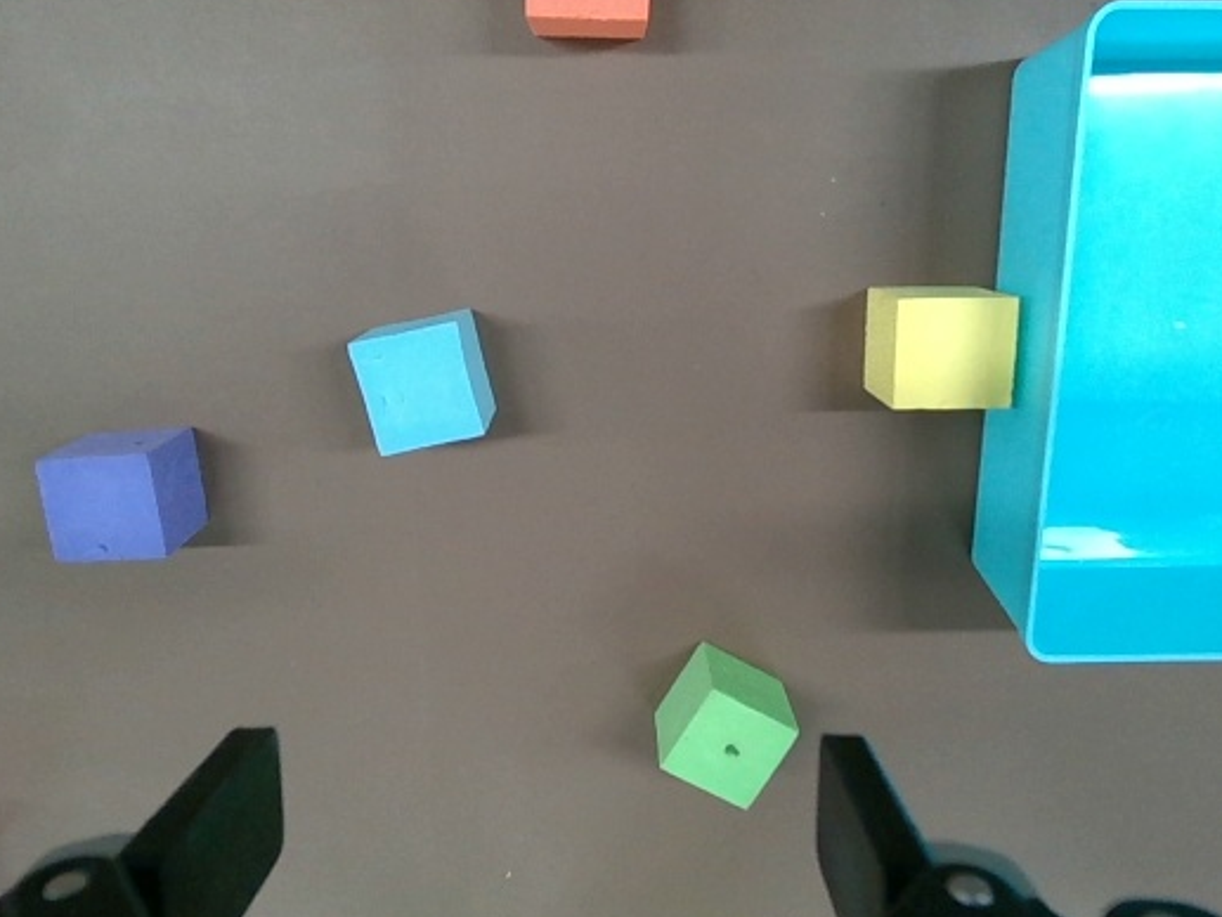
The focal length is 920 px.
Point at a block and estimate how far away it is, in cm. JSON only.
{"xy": [724, 724], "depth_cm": 53.1}
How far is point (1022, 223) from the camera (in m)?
0.488
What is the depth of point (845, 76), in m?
0.503
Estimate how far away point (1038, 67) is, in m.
0.464
